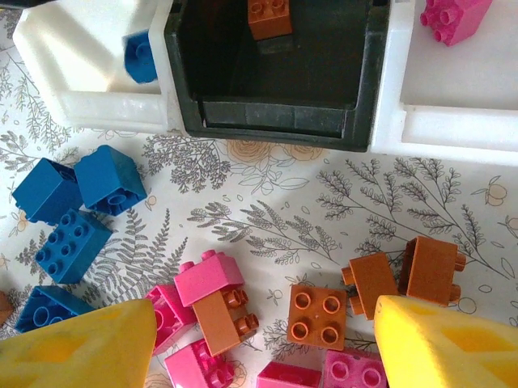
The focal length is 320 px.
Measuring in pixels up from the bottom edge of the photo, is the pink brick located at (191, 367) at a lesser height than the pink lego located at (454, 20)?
Yes

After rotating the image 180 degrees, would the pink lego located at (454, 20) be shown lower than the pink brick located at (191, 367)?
Yes

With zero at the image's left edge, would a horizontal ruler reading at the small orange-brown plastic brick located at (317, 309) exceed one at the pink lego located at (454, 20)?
No

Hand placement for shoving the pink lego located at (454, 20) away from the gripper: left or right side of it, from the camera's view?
Left

